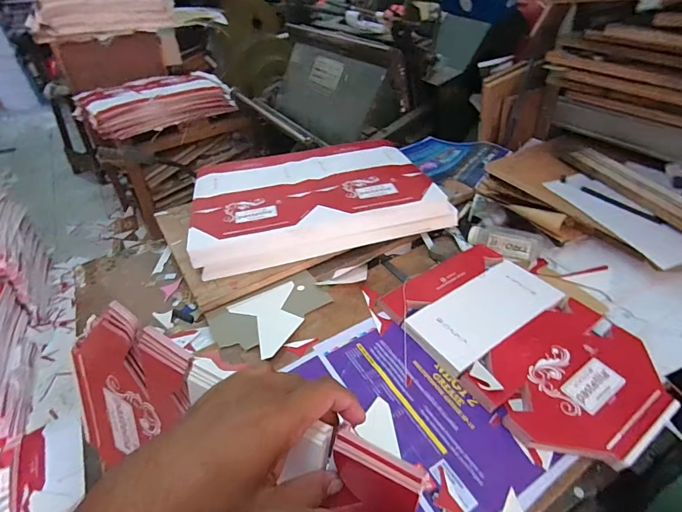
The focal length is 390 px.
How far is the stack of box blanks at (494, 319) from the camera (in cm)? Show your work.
Endpoints: (426, 352), (534, 275)
Actual size ≈ 22.7 cm
Size in the image = √((534 − 426)² + (352 − 275)²) = 133 px
Distance = focal length × actual size ÷ size in the image = 390 × 22.7 ÷ 133 = 66.6 cm
